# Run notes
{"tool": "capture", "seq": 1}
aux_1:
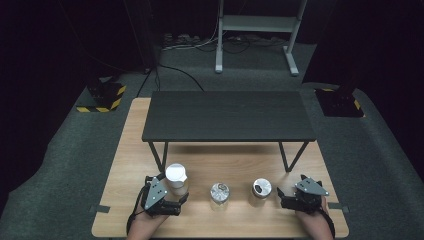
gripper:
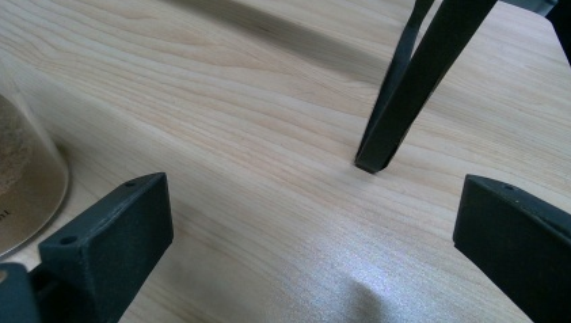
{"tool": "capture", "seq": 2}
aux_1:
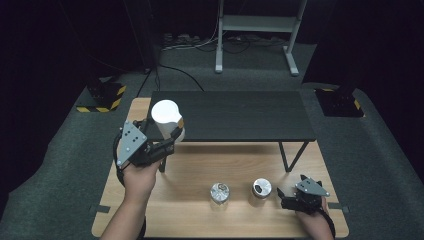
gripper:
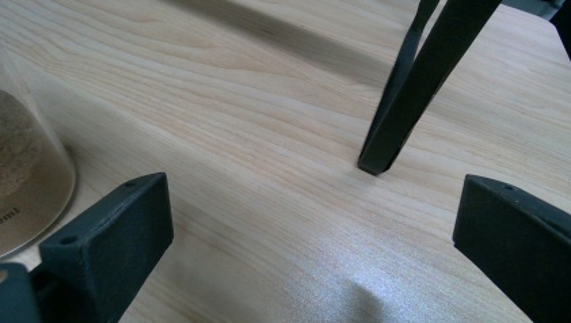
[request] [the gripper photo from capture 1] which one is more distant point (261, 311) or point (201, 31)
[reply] Point (201, 31).
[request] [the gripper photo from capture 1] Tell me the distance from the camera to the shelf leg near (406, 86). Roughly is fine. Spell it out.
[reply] Eleven centimetres.
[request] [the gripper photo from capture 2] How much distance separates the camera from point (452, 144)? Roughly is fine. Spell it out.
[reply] Eighteen centimetres.
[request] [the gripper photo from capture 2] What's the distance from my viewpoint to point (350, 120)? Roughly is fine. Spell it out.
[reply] Eighteen centimetres.
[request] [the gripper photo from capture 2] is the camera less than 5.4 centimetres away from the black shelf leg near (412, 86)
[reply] No.
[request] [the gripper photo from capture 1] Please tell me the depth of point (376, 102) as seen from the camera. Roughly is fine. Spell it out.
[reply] Nineteen centimetres.
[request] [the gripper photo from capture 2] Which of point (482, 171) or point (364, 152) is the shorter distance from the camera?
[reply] Point (364, 152).
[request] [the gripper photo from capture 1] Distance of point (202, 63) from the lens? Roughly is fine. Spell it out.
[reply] Nineteen centimetres.
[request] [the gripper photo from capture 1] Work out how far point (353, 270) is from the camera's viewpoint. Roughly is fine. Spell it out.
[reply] Twelve centimetres.
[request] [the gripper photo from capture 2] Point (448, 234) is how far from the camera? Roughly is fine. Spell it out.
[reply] Fourteen centimetres.
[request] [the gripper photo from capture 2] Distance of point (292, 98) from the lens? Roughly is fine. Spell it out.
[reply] Eighteen centimetres.
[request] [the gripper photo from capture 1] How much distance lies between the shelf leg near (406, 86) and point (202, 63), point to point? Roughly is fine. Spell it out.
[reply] Thirteen centimetres.
